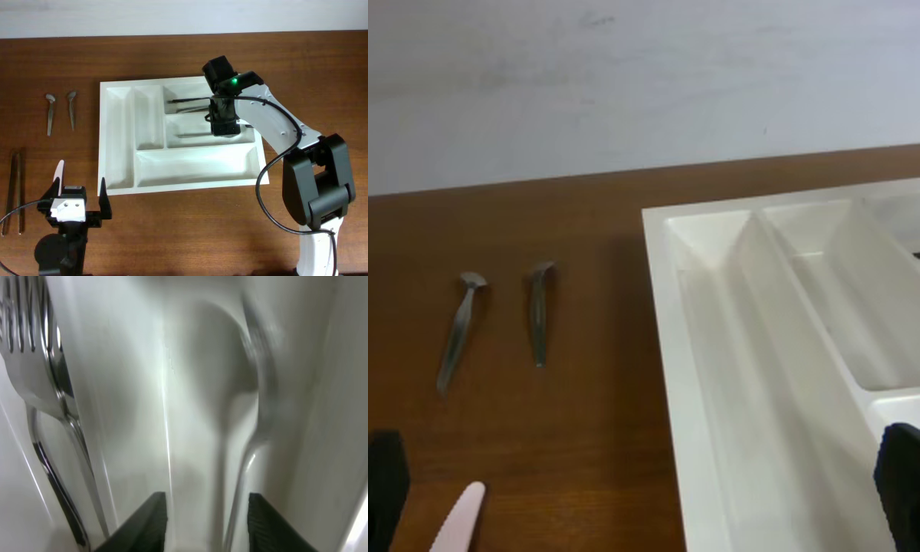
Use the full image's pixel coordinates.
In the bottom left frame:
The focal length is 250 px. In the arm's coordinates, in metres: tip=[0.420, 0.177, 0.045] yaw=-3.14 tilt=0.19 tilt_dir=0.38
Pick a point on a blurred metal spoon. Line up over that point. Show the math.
Blurred metal spoon: pixel (267, 407)
Going straight down, the gripper lands at: (220, 431)
Error right in the image: about 0.024 m
Error up in the image: about 0.018 m
Image right, in the arm's axes = (cos(yaw), sin(yaw)) = (cos(-3.14), sin(-3.14)) = (-1.000, -0.002)
Image up, in the arm's axes = (-sin(yaw), cos(yaw)) = (0.002, -1.000)
Move = error right * image right + error up * image up = 0.024 * (-1.000, -0.002) + 0.018 * (0.002, -1.000) = (-0.024, -0.018) m
Target = tip + move = (0.420, 0.177) + (-0.024, -0.018) = (0.396, 0.159) m
Distance to move = sqrt((-0.024)^2 + (-0.018)^2) = 0.030 m
Lined up before the move (within 0.02 m)? 0.030 >= 0.02, so no
